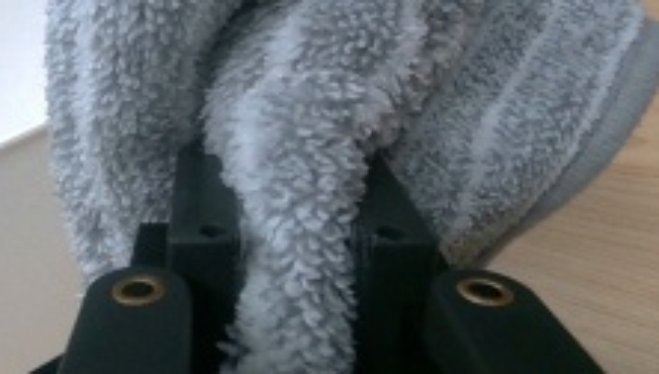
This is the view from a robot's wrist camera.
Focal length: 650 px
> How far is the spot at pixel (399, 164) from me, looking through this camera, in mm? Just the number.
106
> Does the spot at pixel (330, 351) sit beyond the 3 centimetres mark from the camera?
yes
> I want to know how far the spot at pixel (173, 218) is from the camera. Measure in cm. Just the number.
7.9
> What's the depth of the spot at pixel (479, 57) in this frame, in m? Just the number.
0.108
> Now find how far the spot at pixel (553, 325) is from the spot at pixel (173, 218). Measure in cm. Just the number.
4.4
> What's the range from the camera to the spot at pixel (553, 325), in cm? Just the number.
7.3
